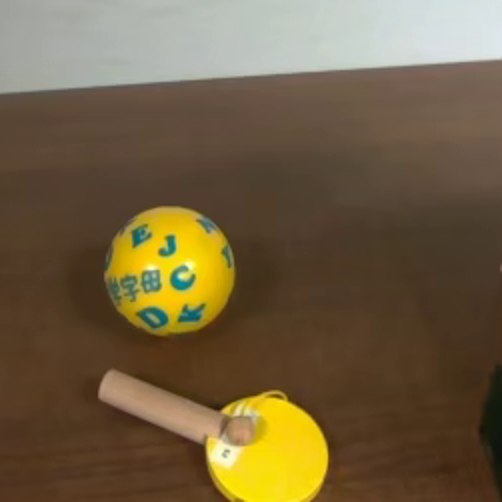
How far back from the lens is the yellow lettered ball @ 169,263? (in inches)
approx. 11.9 in
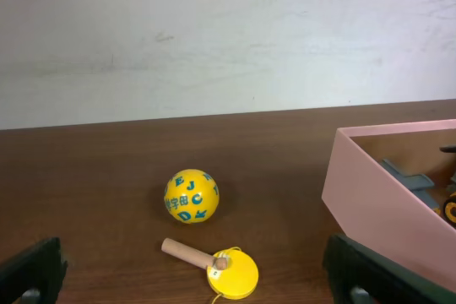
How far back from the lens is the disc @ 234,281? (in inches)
approx. 10.1 in
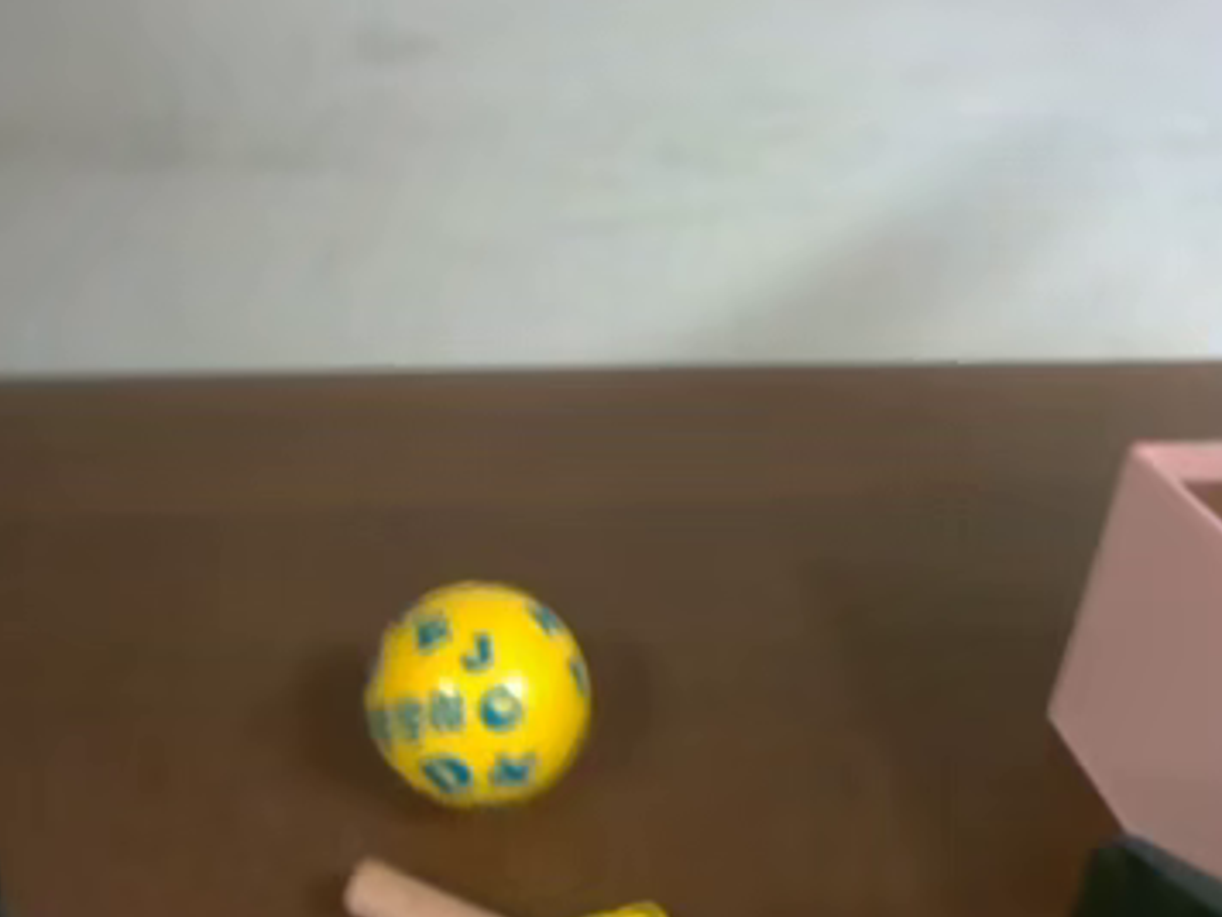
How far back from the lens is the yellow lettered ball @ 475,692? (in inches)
approx. 11.9 in
